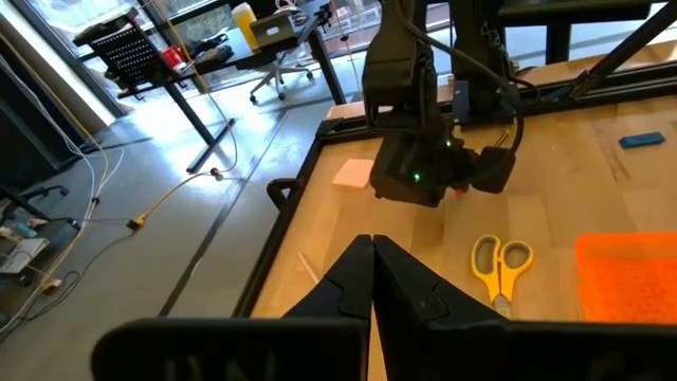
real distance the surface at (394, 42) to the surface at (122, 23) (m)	2.21
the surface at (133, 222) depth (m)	2.48
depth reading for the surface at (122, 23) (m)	1.94
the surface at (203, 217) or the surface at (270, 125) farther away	surface at (270, 125)
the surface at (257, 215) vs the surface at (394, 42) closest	surface at (394, 42)
